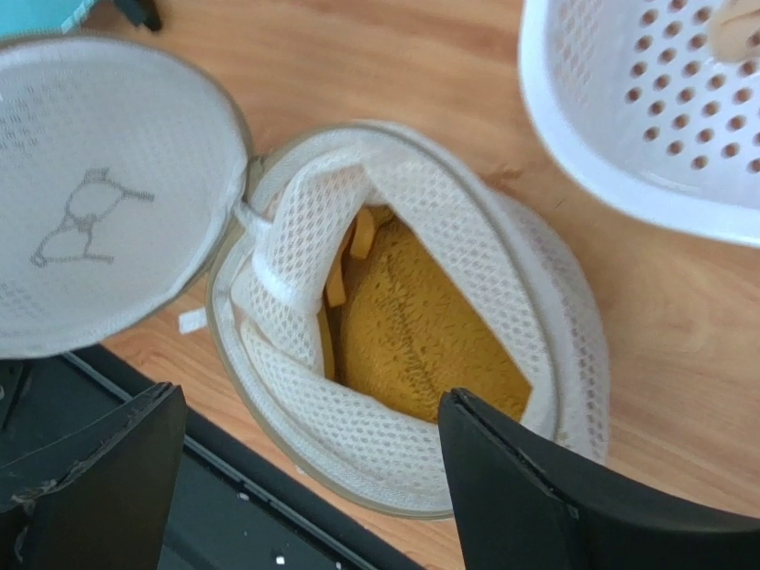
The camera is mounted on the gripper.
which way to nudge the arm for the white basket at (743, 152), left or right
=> right
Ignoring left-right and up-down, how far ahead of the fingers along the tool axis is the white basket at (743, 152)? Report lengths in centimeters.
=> ~14.0 cm
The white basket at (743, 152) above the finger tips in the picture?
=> yes
